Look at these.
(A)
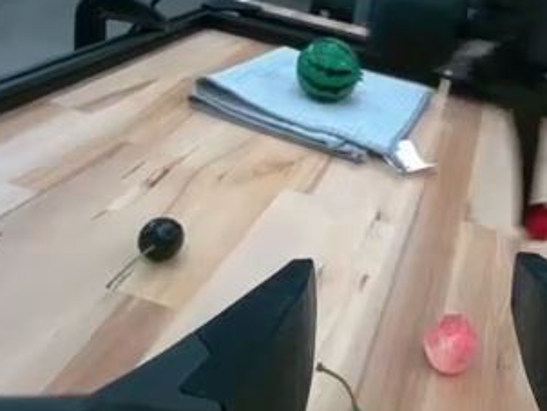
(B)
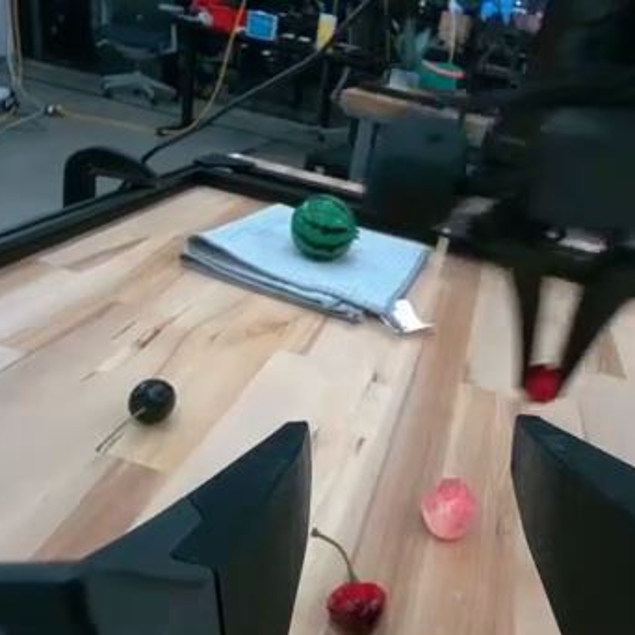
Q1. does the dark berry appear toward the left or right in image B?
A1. left

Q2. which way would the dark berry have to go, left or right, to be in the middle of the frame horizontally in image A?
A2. right

